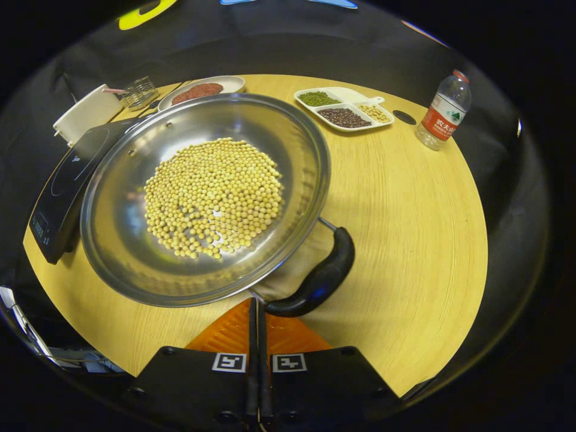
What distance separates the surface at x=121, y=228 from the camera? Give it in millimetres. Digits only.
162
how much further back is the surface at x=158, y=152 compared to the surface at x=215, y=317
Give it in millimetres. Digits only.
70
Camera-wise, the surface at x=220, y=173 or the surface at x=168, y=278, which is closer?
surface at x=168, y=278
Is the separation between the surface at x=411, y=200 and the camera under 300mm?
yes
Work out how far the surface at x=377, y=224 is from the camera's viewpoint. Give it in millimetres. Digits only.
193
Distance between the surface at x=220, y=173 and the surface at x=215, y=317 please
Give it in millimetres. Digits only.
178
what is distance between the surface at x=121, y=228 and the surface at x=377, y=224
Give it in millimetres. Digits only.
292
